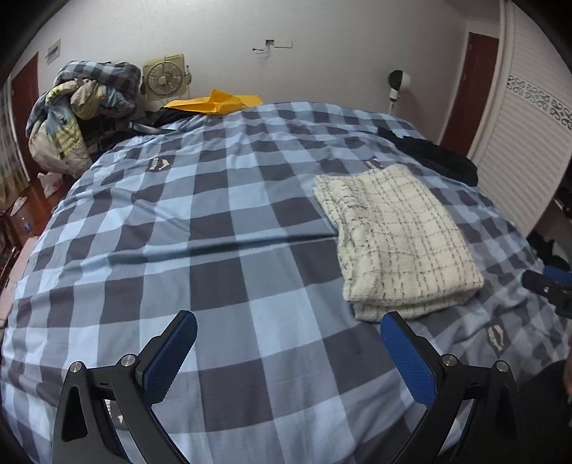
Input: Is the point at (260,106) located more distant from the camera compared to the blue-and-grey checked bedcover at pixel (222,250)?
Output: Yes.
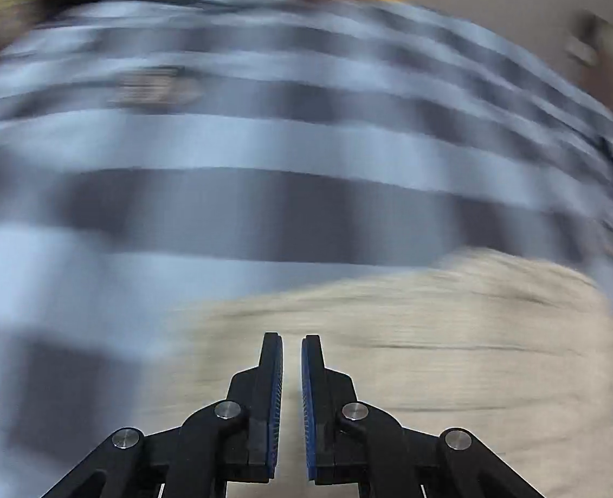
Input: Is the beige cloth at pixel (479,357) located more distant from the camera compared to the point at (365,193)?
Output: No.
